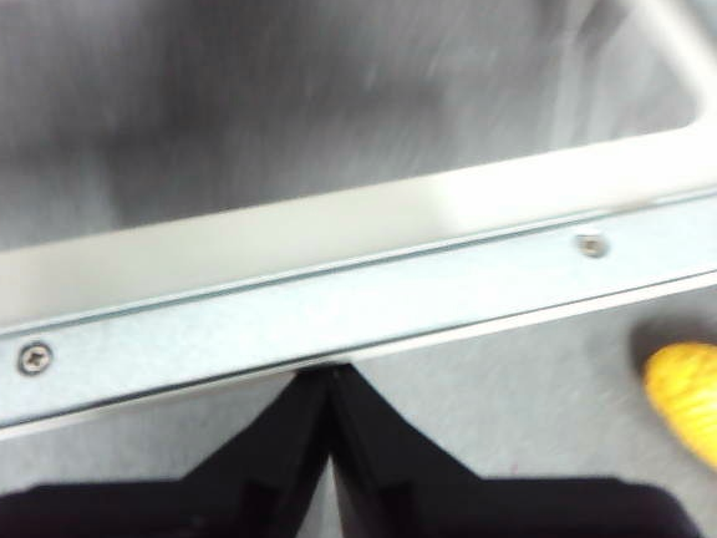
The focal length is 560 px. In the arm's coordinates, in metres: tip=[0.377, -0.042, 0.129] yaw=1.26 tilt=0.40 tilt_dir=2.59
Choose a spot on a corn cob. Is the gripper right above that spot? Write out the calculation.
Corn cob: at (686, 394)
Spot straight below the gripper: (301, 330)
Error right in the image ≈ 0.163 m
Error up in the image ≈ -0.026 m
Image right, in the arm's axes = (cos(yaw), sin(yaw)) = (cos(1.26), sin(1.26)) = (0.306, 0.952)
Image up, in the arm's axes = (-sin(yaw), cos(yaw)) = (-0.952, 0.306)
Move = error right × image right + error up × image up = 0.163 × (0.306, 0.952) + (-0.026) × (-0.952, 0.306) = (0.075, 0.147) m
New position = tip + move = (0.377, -0.042) + (0.075, 0.147) = (0.452, 0.105) m
Distance to move = √(0.075² + 0.147²) = 0.165 m
Lined up (within 0.02 m)? 0.165 ≥ 0.02, so no
